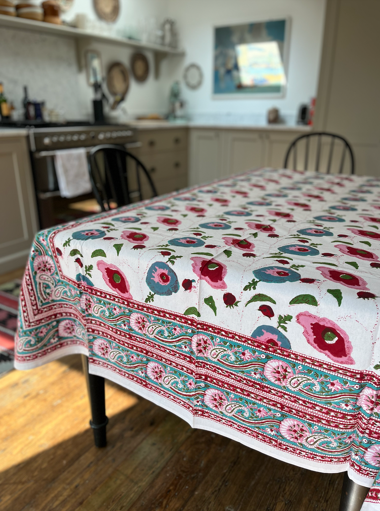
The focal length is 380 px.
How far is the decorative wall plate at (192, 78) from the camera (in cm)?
454.7
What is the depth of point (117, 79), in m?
4.031
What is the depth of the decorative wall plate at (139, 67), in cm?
427.7
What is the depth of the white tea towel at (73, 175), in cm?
281.4
